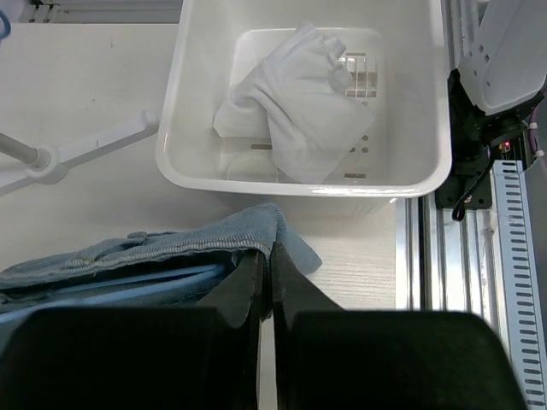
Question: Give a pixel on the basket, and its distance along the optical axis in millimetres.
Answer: 184,102, 361 mm

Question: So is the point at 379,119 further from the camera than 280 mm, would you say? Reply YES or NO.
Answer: YES

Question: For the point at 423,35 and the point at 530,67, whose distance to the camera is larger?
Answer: point at 423,35

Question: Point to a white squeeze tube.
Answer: not in this picture

